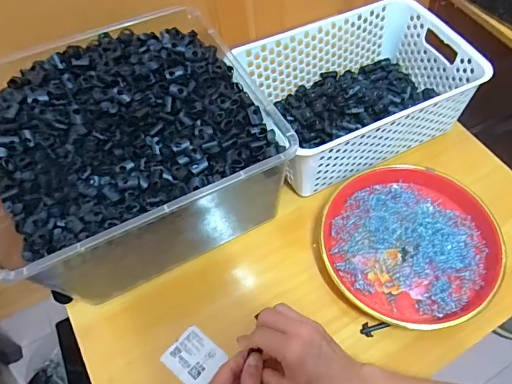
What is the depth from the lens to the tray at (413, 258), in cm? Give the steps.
Edges: (320, 247), (504, 247)
Actual span across the view: about 23.0 cm
Apparent span = 504 - 320 = 184 px
Focal length: about 410 px
Depth = focal length * actual span / apparent span = 410 * 23.0 / 184 = 51.2 cm
